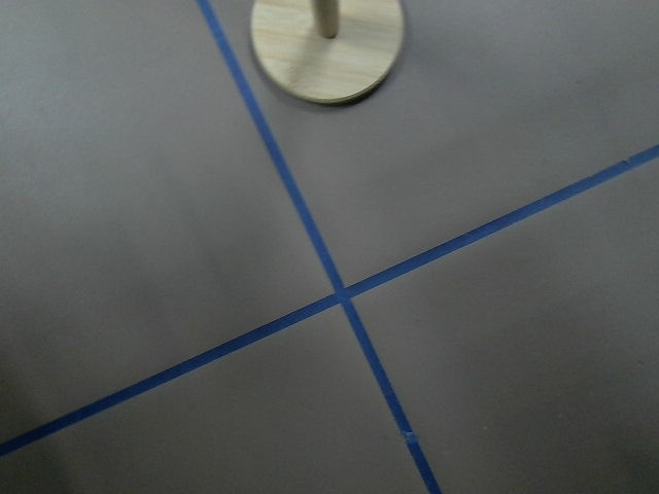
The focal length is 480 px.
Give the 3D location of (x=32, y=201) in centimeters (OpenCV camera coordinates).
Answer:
(-25.8, -4.2, 41.4)

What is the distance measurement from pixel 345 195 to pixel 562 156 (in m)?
0.186

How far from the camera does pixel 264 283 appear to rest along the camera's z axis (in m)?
0.410

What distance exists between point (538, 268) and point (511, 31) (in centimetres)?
20.1

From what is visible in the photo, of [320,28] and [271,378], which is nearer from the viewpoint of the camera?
[320,28]

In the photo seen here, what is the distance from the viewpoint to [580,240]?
40.4cm

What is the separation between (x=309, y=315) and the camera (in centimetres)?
40.9

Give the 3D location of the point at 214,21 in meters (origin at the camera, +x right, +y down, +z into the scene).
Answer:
(-0.098, -0.195, 0.409)

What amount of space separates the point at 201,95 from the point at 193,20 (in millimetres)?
65

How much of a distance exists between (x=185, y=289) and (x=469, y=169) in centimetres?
26.2

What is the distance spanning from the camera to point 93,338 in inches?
16.27

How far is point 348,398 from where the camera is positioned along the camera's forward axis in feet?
1.343

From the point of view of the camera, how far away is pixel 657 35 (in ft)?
1.314

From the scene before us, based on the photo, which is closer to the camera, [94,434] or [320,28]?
[320,28]

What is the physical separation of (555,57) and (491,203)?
0.440 feet

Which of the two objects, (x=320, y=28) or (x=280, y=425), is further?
(x=280, y=425)

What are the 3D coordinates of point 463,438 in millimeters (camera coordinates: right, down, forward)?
(114, 161, 407)

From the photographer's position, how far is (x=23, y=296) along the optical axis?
41.4 centimetres

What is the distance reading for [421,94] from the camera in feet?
1.330

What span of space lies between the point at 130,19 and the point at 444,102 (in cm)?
27.8

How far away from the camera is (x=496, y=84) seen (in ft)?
1.325
